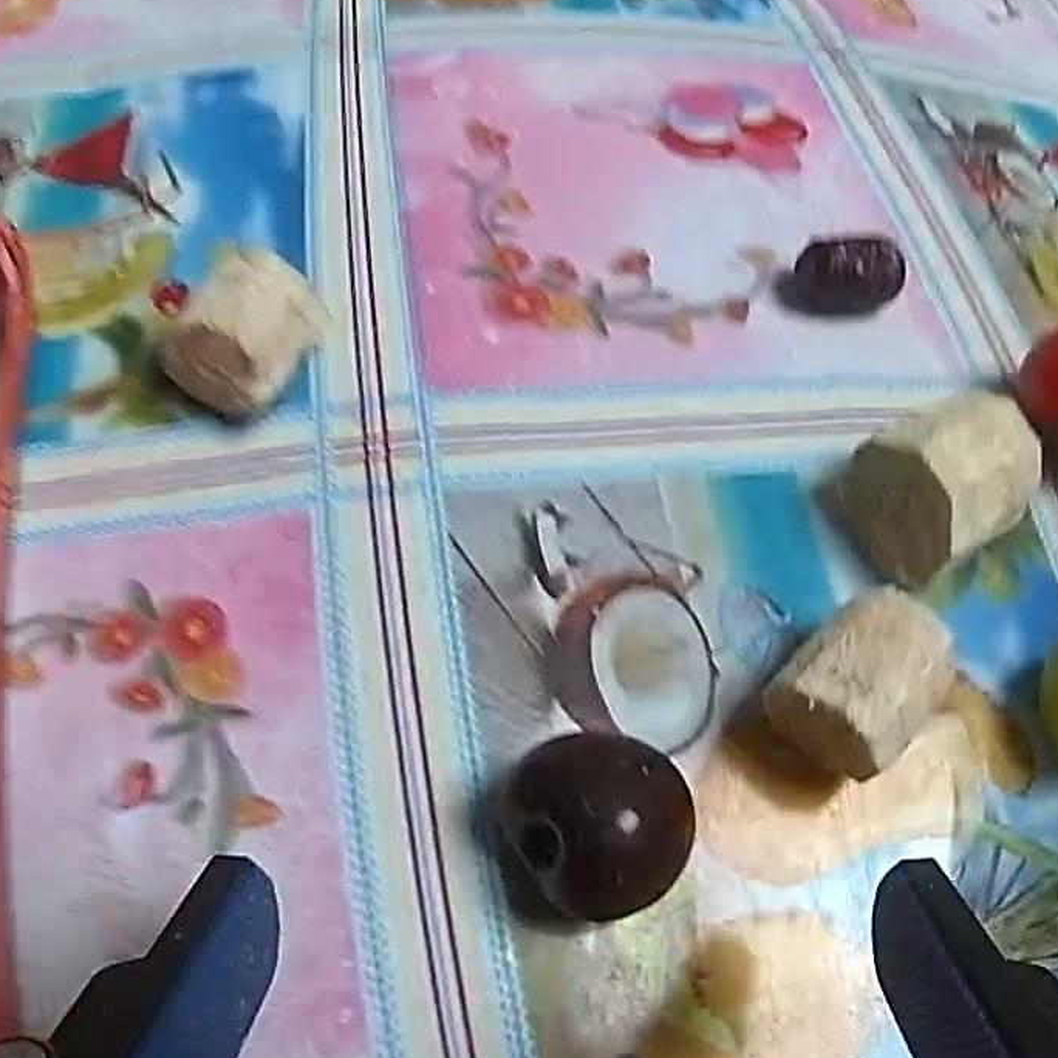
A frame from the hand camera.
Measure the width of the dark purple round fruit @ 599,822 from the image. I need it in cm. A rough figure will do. 3 cm
